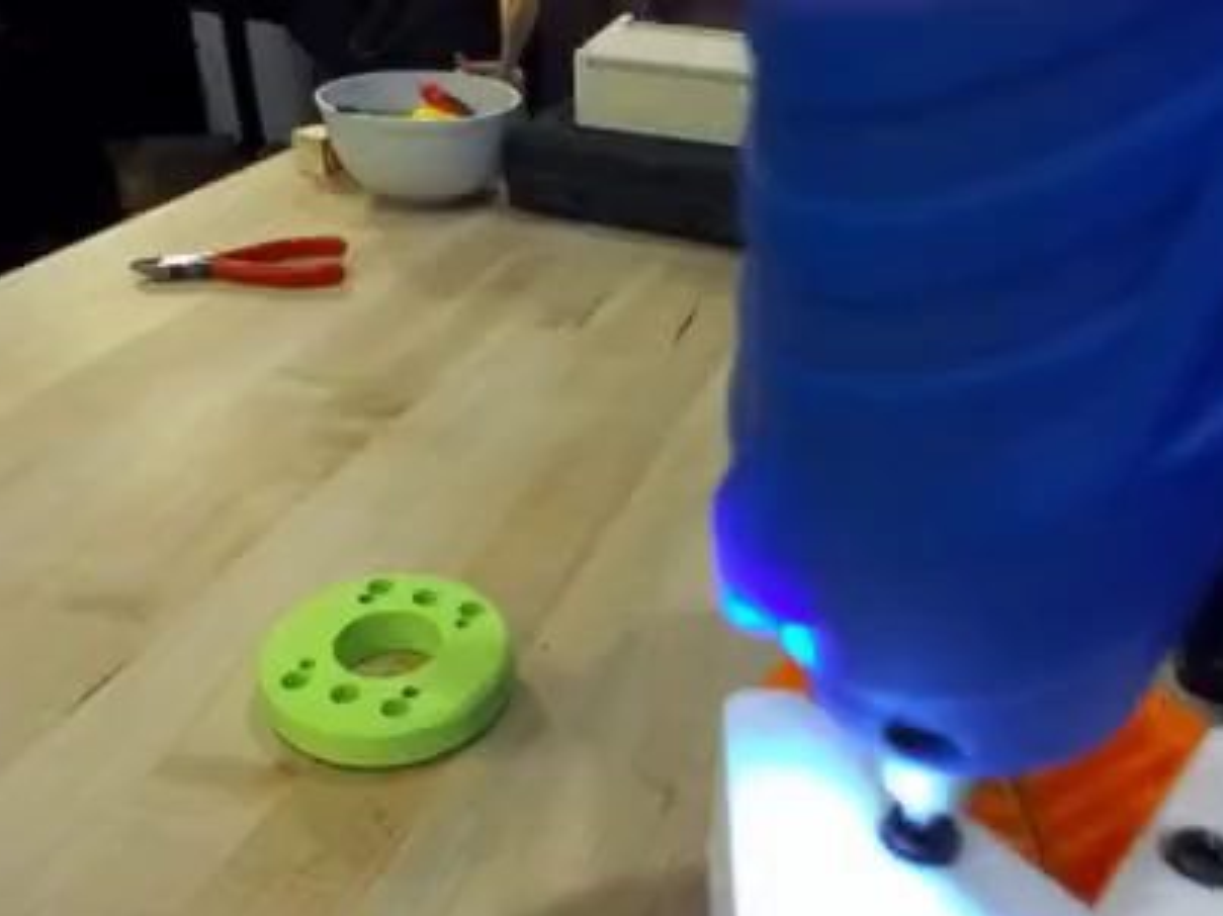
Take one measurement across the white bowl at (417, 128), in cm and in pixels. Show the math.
Real size ≈ 12.6 cm
Edge pixels: (329, 136), (505, 136)
Size in the image = 505 − 329 = 176 px
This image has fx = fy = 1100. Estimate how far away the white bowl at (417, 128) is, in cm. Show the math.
Depth = focal length × real size ÷ size in the image = 1100 × 12.6 ÷ 176 = 78.8 cm
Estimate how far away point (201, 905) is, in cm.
32.8
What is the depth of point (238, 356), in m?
0.62
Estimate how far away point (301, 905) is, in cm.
33.0
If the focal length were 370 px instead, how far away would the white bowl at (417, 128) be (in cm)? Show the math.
Depth = focal length × real size ÷ size in the image = 370 × 12.6 ÷ 176 = 26.5 cm
